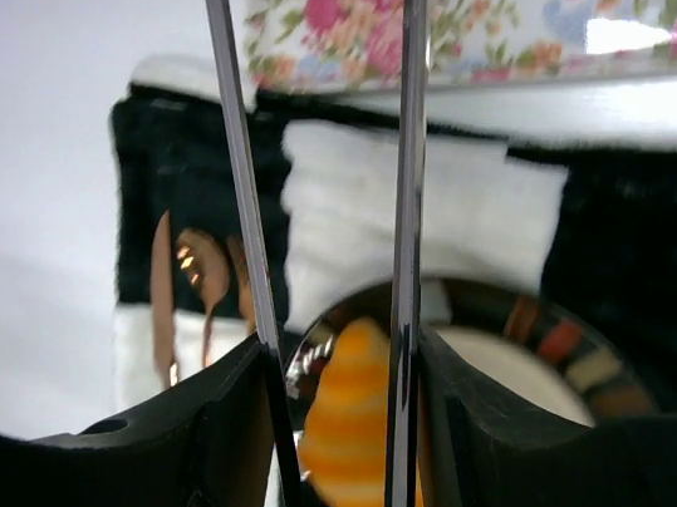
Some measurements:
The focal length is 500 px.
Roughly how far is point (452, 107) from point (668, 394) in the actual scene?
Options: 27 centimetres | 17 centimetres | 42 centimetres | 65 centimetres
17 centimetres
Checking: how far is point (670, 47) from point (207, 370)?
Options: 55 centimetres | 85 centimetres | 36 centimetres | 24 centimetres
24 centimetres
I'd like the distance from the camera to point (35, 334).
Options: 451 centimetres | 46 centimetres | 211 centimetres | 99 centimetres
46 centimetres
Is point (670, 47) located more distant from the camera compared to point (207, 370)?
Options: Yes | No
Yes
